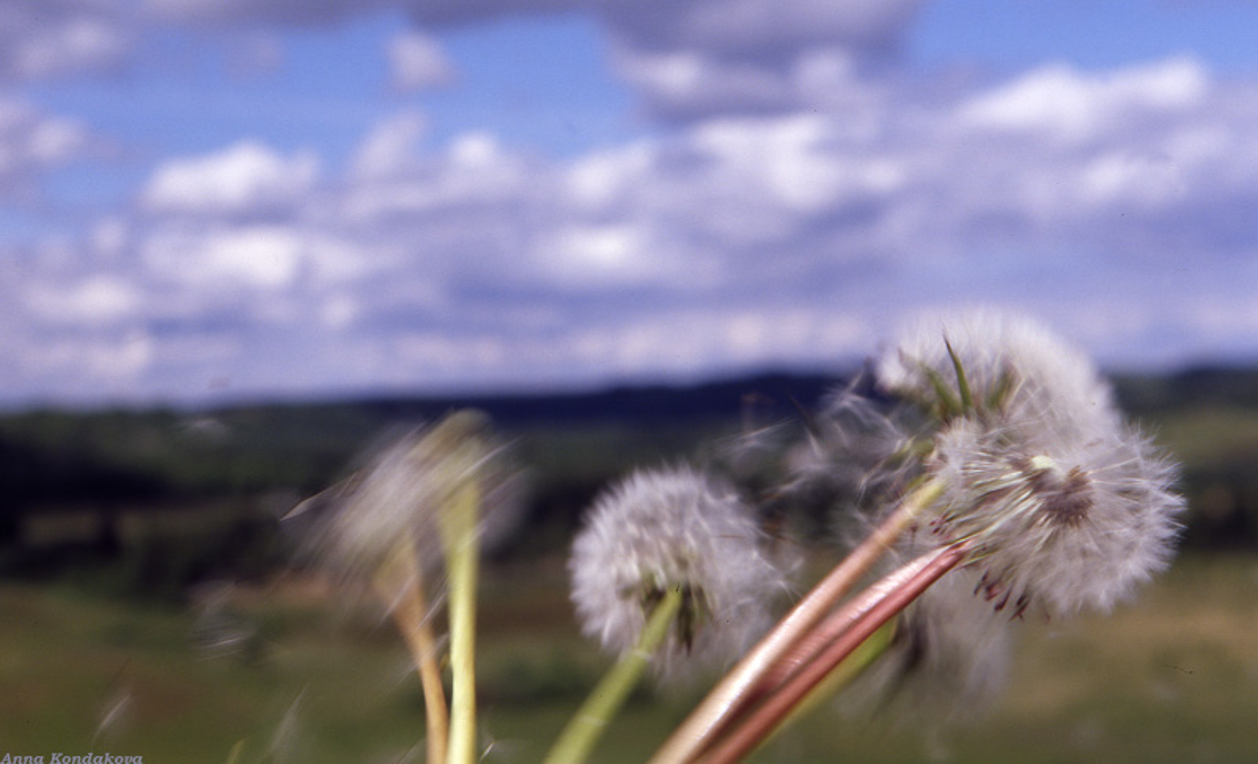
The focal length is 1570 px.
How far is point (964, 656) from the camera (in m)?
0.291
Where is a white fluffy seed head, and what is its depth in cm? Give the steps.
Position in the image: (1057, 514)
Opposite edges: (947, 492), (1173, 536)
Size in pixels = √((1173 - 947)² + (536 - 492)²) = 230 px
Real size ≈ 3.9 cm
Distance from the camera = focal length · real size / size in pixels = 1570 · 3.9 / 230 = 26.6 cm
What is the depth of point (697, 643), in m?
0.303
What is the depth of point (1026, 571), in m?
0.260
